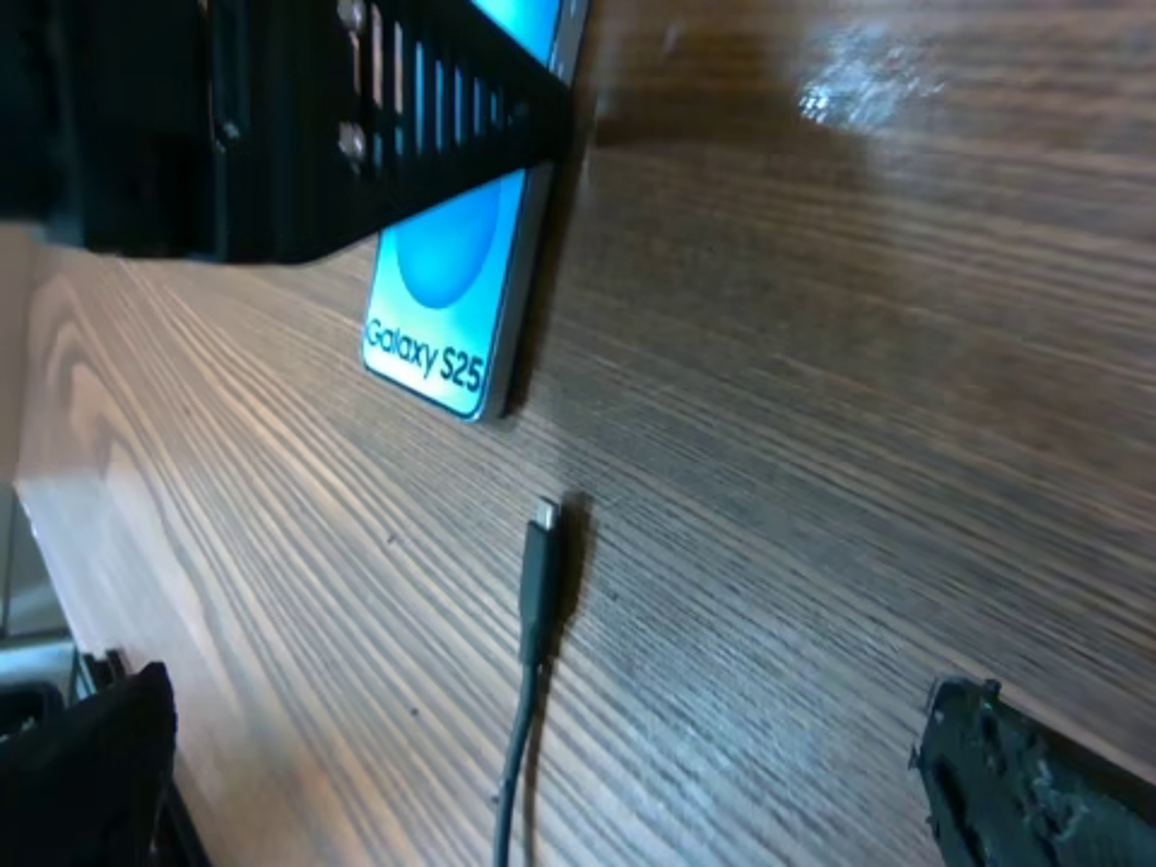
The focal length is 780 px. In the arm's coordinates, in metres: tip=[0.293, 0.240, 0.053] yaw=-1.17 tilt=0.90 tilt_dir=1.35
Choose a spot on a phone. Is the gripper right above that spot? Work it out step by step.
Phone: pixel (458, 251)
Spot straight below the gripper: (808, 640)
Error right in the picture ≈ -0.091 m
Error up in the picture ≈ 0.087 m
Picture right, in the arm's axes = (cos(yaw), sin(yaw)) = (cos(-1.17), sin(-1.17)) = (0.390, -0.921)
Picture up, in the arm's axes = (-sin(yaw), cos(yaw)) = (0.921, 0.390)
Move = error right × picture right + error up × picture up = -0.091 × (0.390, -0.921) + 0.087 × (0.921, 0.390) = (0.045, 0.118) m
Target = tip + move = (0.293, 0.240) + (0.045, 0.118) = (0.338, 0.358) m
Distance to move = √(0.045² + 0.118²) = 0.126 m
Lined up (within 0.02 m)? 0.126 ≥ 0.02, so no
